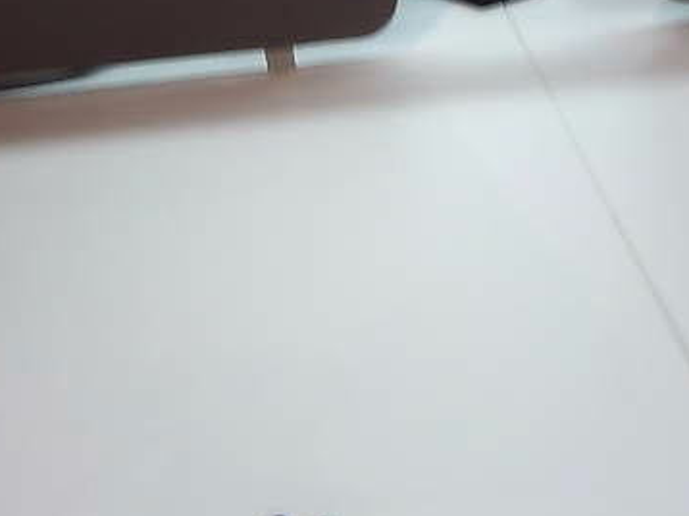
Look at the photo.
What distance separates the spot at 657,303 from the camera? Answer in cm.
Roughly 38.8 centimetres.
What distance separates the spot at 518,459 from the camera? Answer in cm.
Roughly 32.1 centimetres.
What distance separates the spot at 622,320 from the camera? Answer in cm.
Roughly 38.1 centimetres.
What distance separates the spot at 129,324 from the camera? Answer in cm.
Roughly 42.9 centimetres.
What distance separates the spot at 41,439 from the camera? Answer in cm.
Roughly 36.7 centimetres.
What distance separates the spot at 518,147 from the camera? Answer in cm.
Roughly 53.9 centimetres.
